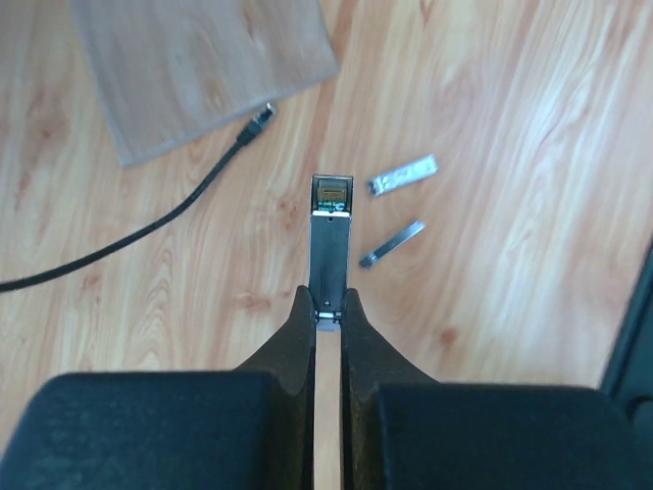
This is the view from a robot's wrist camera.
Camera-to-spot at pixel (49, 150) range (m)? No need to be exact. Answer in a sentence. The estimated depth of the spot at pixel (49, 150) from the camera is 0.40 metres.
Please tell me the depth of the spot at pixel (124, 266) as seen from the camera. [m] No need to be exact. Answer in a sentence. Measured from the camera, the spot at pixel (124, 266) is 0.39 metres away.
What's the distance to the spot at pixel (196, 150) from the camera position (m)? No need to be exact. Answer in a sentence. From the lens, the spot at pixel (196, 150) is about 0.37 metres away.
Find the distance between the spot at pixel (250, 167) and the camera. [m] No need to be exact. Answer in a sentence. In this image, the depth of the spot at pixel (250, 167) is roughly 0.35 metres.
Can you tell how far the spot at pixel (355, 119) is from the camera (m)? No need to be exact. Answer in a sentence. From the viewpoint of this photo, the spot at pixel (355, 119) is 0.33 metres away.
How much distance separates the camera from the spot at pixel (345, 165) (m)? No need to be exact. Answer in a sentence. The z-distance from the camera to the spot at pixel (345, 165) is 0.33 metres.
Looking at this photo, what's the depth of the spot at pixel (372, 169) (m)? No need to be exact. Answer in a sentence. The z-distance from the camera to the spot at pixel (372, 169) is 0.33 metres.
